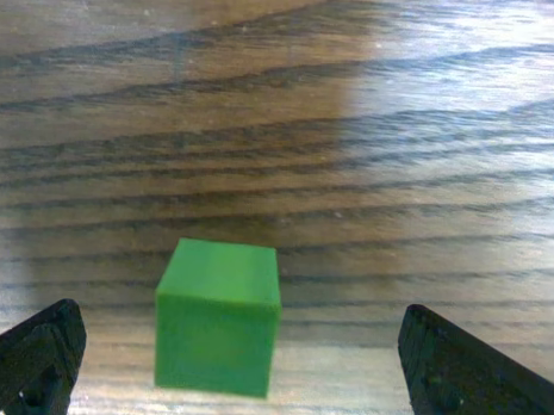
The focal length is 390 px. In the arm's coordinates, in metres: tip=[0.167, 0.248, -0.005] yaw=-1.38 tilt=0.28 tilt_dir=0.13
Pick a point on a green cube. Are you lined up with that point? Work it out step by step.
Green cube: at (216, 316)
Spot straight below the gripper: (242, 320)
Gap right in the image ≈ -0.005 m
Gap up in the image ≈ 0.011 m
Image right, in the arm's axes = (cos(yaw), sin(yaw)) = (cos(-1.38), sin(-1.38)) = (0.190, -0.982)
Image up, in the arm's axes = (-sin(yaw), cos(yaw)) = (0.982, 0.190)
Move = gap right * image right + gap up * image up = -0.005 * (0.190, -0.982) + 0.011 * (0.982, 0.190) = (0.010, 0.007) m
Goal = tip + move = (0.167, 0.248) + (0.010, 0.007) = (0.177, 0.255) m
Distance to move = sqrt(0.010^2 + 0.007^2) = 0.012 m
Lined up (within 0.02 m)? 0.012 < 0.02, so yes
